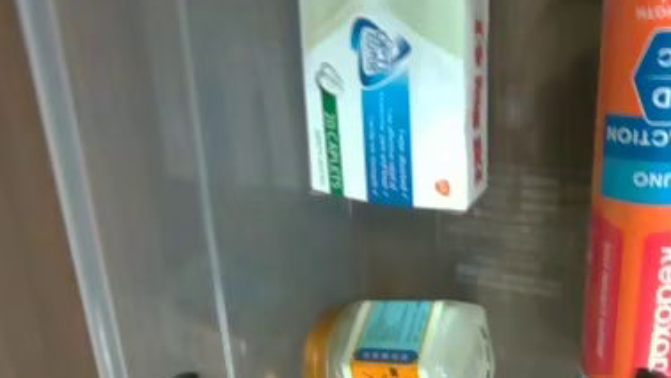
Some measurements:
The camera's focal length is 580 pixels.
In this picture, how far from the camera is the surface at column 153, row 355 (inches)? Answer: approx. 12.2 inches
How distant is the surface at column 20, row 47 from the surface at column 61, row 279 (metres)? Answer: approx. 0.122 metres
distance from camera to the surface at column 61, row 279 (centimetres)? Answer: approx. 33.3 centimetres
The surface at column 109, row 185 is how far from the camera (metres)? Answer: approx. 0.286 metres
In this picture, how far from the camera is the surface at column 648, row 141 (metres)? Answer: approx. 0.127 metres
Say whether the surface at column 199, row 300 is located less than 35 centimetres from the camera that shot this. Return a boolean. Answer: true
